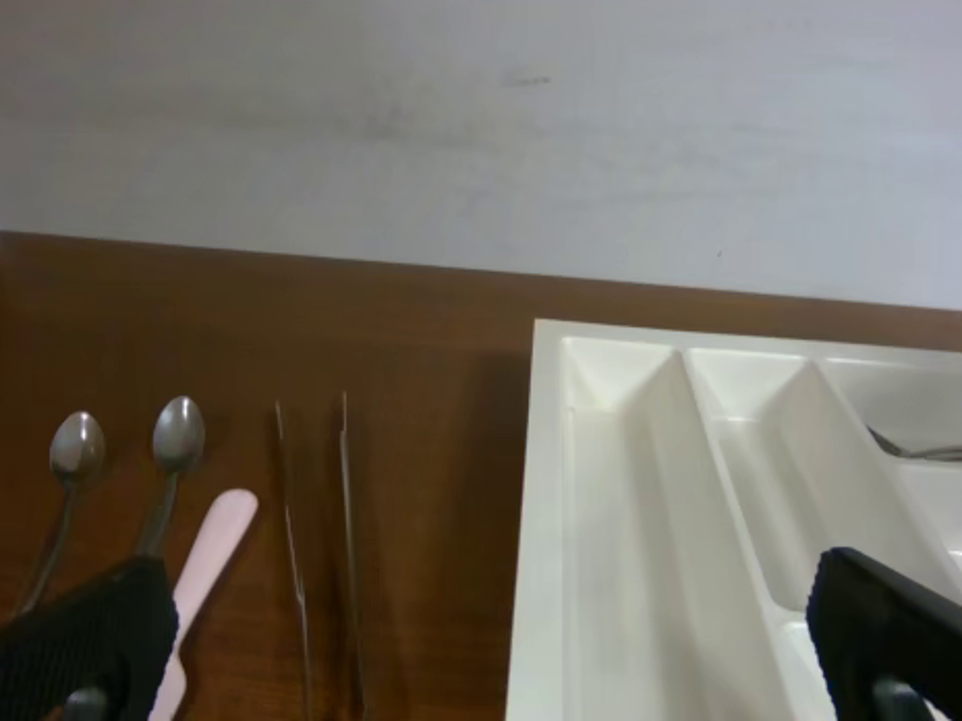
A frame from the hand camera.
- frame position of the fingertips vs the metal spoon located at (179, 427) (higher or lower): lower
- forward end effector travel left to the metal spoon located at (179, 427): 24.4 centimetres
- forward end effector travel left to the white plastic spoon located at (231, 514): 19.2 centimetres
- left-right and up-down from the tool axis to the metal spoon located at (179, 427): left: 17.7 centimetres / down: 13.1 centimetres
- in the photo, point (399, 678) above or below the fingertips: below
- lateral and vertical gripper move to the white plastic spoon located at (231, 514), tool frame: left: 13.3 centimetres / down: 14.8 centimetres
